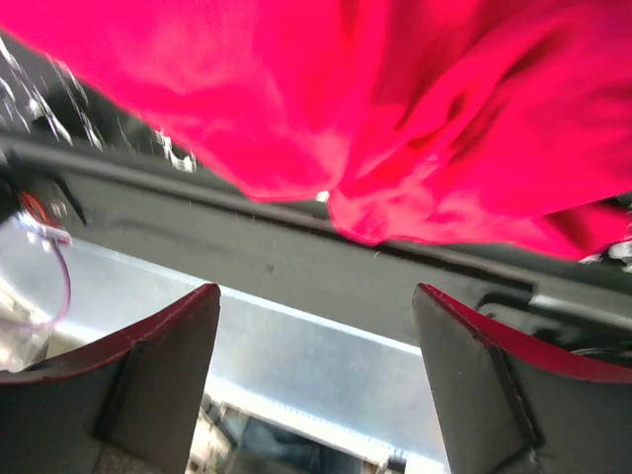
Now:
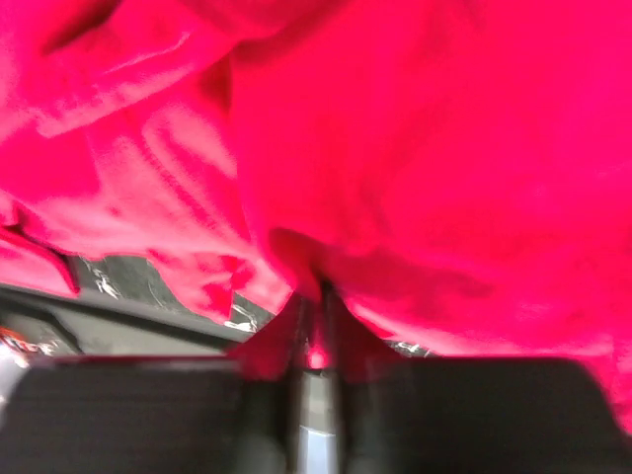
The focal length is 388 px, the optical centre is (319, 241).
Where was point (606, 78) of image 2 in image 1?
out of view
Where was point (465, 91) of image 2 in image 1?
out of view
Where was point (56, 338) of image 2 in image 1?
[66, 205]
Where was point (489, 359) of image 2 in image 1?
on the gripper
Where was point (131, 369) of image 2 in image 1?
on the gripper
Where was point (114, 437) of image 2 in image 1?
on the gripper
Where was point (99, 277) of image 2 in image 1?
[87, 126]
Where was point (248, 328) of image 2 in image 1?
[191, 165]
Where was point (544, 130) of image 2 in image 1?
out of view
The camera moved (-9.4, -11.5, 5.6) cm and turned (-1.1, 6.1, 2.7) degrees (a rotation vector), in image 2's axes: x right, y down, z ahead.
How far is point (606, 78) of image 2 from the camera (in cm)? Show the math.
Same point in image 1: out of view, so can't triangulate
Depth by eye ≈ 8.8 cm
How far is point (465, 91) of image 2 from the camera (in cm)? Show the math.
Same point in image 1: out of view, so can't triangulate
Depth by eye ≈ 9.5 cm
